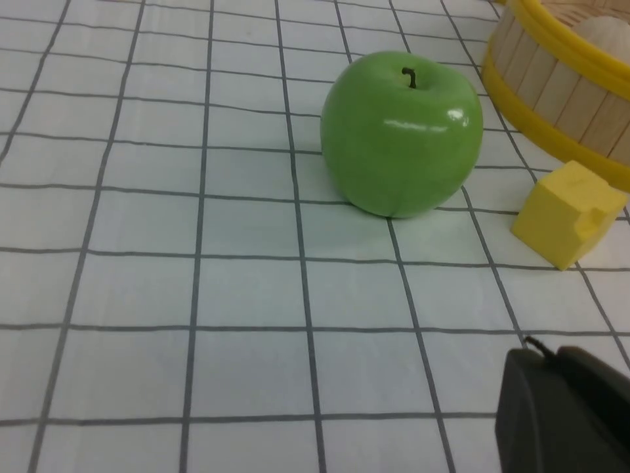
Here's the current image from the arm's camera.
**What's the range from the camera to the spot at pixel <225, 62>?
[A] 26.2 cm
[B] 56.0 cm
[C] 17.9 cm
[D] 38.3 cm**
[D]

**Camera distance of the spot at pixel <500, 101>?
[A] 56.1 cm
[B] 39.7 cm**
[B]

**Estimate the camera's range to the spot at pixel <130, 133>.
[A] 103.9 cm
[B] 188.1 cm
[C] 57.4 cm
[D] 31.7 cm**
[D]

